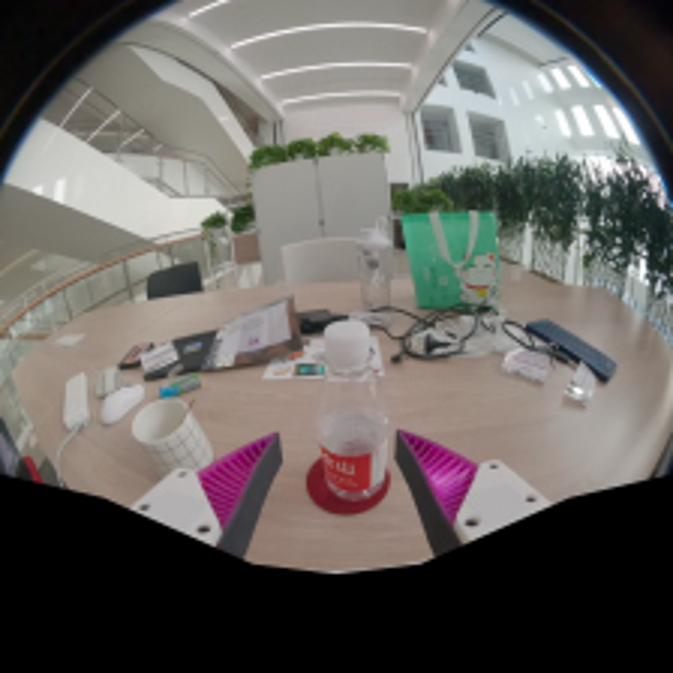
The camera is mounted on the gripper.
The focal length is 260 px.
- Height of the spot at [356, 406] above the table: 0.130 m
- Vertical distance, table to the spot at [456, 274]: 0.103 m
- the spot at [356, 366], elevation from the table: 0.157 m
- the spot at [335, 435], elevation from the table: 0.106 m
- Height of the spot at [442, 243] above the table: 0.179 m
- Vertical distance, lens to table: 0.246 m
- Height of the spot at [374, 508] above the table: 0.000 m
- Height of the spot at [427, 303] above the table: 0.019 m
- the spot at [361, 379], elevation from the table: 0.147 m
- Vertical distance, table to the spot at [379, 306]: 0.024 m
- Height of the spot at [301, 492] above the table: 0.000 m
